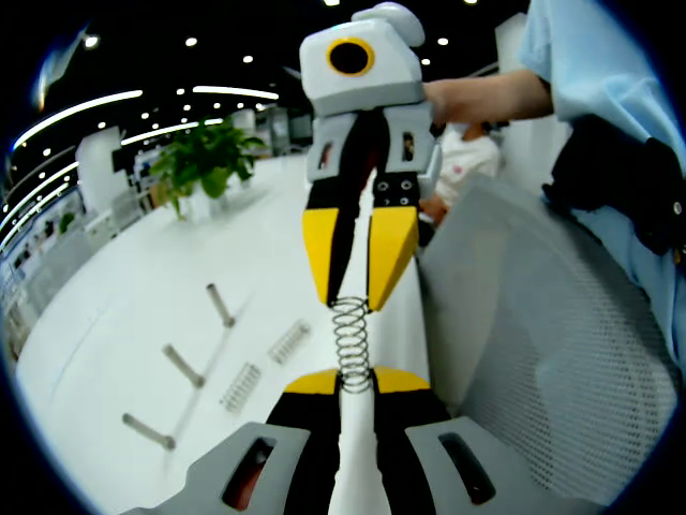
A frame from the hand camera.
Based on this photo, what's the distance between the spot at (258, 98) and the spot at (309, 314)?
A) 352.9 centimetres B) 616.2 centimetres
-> B
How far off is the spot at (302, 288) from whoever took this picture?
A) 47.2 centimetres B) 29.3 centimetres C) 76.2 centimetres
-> B
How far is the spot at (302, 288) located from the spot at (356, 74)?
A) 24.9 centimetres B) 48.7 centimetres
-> A
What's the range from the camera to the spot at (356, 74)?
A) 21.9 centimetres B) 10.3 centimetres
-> B
